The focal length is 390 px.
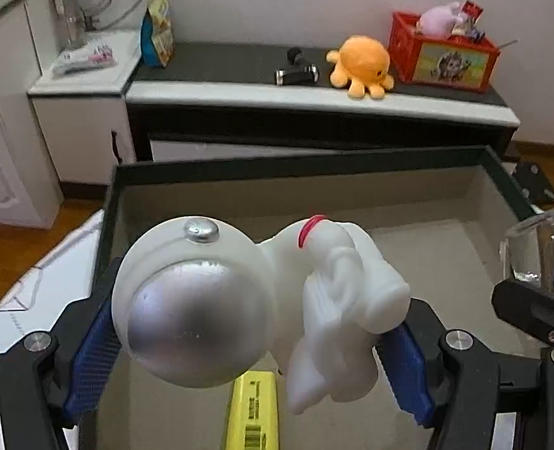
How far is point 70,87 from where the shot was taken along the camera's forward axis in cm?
87.7

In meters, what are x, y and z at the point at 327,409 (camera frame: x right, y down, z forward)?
(0.029, 0.102, 0.194)

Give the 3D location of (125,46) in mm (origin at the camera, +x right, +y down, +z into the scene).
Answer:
(-454, -529, 1006)

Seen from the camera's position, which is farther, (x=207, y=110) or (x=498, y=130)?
(x=498, y=130)

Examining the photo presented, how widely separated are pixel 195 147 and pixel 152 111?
153mm

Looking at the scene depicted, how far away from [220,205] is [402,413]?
0.175 m

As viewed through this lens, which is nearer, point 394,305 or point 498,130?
point 394,305

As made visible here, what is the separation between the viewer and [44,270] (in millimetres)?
232

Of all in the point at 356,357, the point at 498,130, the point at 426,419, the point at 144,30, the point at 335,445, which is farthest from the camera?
the point at 498,130

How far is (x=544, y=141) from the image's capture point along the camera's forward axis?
4.998 feet

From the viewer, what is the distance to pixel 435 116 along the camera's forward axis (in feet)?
3.182

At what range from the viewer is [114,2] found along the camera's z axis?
1.008 metres

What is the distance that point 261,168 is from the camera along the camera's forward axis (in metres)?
0.244

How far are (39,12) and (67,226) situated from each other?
2.212 ft

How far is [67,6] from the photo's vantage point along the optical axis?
0.902 m

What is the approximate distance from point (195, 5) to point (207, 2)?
1.63 inches

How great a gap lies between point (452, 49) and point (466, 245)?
96.0 cm

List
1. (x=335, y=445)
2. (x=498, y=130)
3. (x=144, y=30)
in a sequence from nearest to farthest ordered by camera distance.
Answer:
(x=335, y=445) < (x=144, y=30) < (x=498, y=130)

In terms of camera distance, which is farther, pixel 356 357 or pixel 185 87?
pixel 185 87

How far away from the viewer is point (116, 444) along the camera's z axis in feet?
0.527

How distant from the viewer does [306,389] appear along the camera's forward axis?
0.317ft

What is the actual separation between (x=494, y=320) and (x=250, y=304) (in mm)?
219

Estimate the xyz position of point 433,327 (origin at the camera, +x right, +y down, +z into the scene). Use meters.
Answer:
(0.039, 0.026, 0.088)
